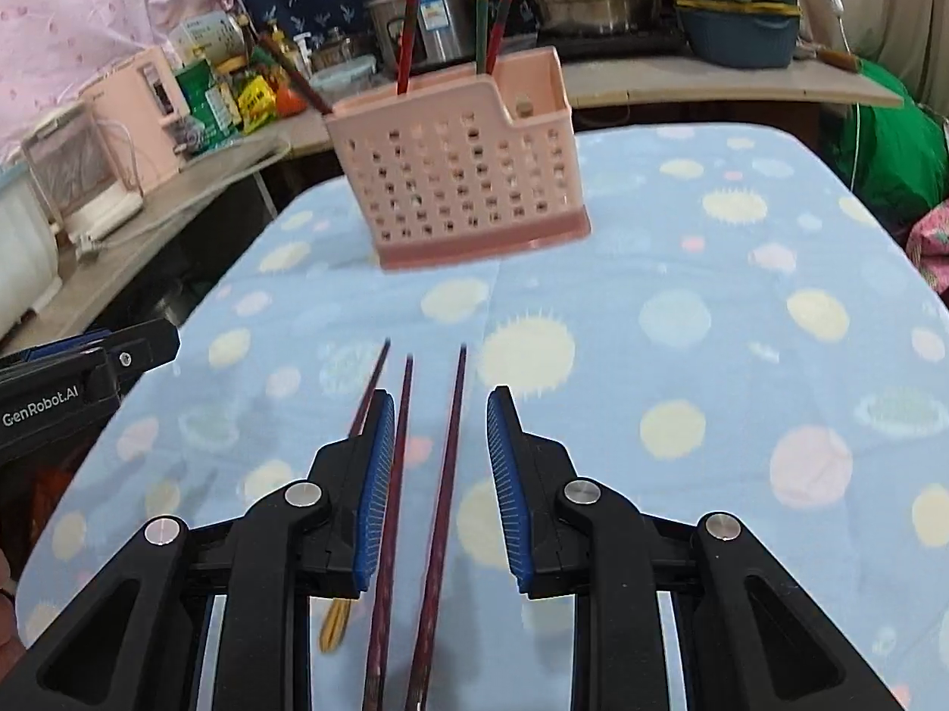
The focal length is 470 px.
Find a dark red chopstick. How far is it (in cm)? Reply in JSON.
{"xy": [421, 663], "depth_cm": 15.0}
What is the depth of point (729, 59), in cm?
57.6
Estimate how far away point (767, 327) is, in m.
0.234
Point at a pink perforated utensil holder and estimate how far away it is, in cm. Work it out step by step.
Location: (459, 168)
Edge pixels: (353, 189), (574, 139)
Size in the image = sqrt((574 - 353)^2 + (189 - 139)^2) = 227 px
Physical size ≈ 17.6 cm
Depth = focal length * physical size / size in the image = 470 * 17.6 / 227 = 36.4 cm
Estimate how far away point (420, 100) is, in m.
0.309
